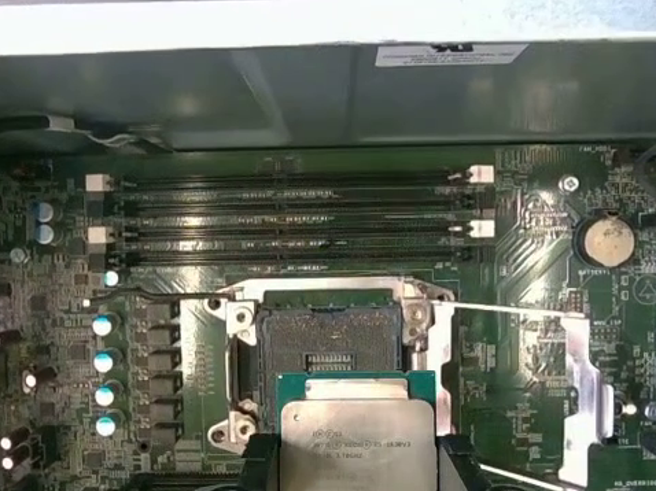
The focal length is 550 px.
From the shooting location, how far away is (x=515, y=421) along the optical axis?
226 millimetres

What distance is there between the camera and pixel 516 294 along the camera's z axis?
224mm

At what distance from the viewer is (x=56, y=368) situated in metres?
0.227

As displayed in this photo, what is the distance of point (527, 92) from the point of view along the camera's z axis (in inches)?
5.79

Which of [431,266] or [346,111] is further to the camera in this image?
[431,266]

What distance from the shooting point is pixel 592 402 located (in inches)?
6.95

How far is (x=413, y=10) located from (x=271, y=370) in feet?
0.570

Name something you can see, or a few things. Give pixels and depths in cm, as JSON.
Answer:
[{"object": "cpu cover", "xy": [581, 383], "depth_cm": 17.9}]

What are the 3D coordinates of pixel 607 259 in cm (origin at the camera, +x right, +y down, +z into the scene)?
(11.2, 0.6, 21.7)

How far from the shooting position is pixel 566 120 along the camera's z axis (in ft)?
0.605

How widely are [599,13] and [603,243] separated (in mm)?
163

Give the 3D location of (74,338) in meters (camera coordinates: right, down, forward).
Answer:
(-0.106, 0.039, 0.227)

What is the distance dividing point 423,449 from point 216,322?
0.349 feet

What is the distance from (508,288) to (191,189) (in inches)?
5.37

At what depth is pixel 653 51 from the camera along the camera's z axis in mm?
111

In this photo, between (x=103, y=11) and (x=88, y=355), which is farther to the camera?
(x=88, y=355)

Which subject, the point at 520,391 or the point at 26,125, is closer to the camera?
the point at 26,125

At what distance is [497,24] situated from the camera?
0.075 m
